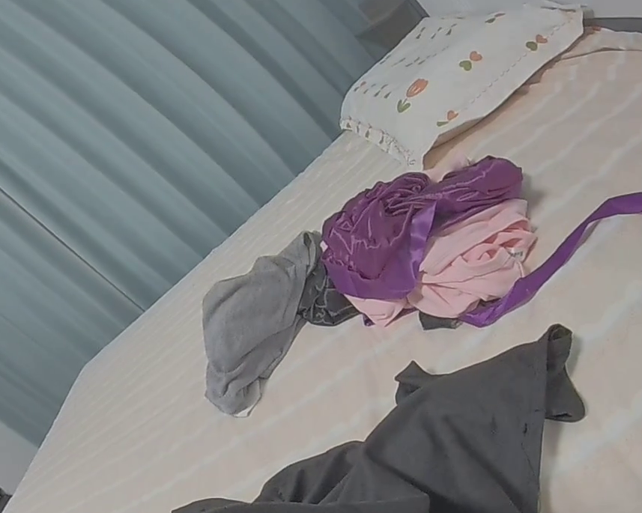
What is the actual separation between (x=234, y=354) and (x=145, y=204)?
128.7cm

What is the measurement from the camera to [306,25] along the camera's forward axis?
4.808 ft

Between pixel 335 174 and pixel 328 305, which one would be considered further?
pixel 335 174

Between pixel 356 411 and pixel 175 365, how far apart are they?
55.1 centimetres

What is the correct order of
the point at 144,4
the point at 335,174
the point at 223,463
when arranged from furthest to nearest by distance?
the point at 144,4 > the point at 335,174 > the point at 223,463

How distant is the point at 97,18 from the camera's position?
1.279 metres

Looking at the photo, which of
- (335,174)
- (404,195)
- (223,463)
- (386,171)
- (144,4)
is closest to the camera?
(223,463)

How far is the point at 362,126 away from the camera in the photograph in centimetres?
110.7

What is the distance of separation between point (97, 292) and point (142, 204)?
0.534m

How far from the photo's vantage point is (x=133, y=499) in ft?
1.604

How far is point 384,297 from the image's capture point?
470 millimetres

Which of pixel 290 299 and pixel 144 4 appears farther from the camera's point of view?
pixel 144 4

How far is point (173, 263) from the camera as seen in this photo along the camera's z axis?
1.726 metres

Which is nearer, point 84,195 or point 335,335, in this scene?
point 335,335

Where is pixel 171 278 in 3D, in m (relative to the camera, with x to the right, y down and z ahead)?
(-0.690, 0.092, 1.752)

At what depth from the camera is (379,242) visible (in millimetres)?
450

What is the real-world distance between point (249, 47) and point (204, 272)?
0.890 meters

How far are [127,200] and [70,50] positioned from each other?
2.247ft

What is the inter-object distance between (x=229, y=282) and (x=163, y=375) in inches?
14.74

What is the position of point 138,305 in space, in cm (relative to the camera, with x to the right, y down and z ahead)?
(-88.9, 22.3, 177.2)

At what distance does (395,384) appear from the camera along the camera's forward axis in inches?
16.01

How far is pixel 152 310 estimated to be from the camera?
1.381 m

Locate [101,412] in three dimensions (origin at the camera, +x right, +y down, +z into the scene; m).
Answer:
(-0.593, 0.429, 0.901)
